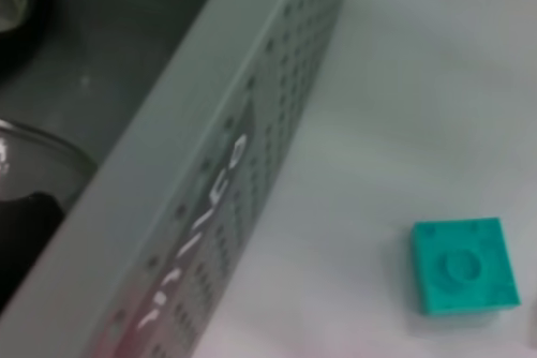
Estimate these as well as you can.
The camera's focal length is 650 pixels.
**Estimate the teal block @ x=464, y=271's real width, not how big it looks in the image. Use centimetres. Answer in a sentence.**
The width of the teal block @ x=464, y=271 is 3 cm.

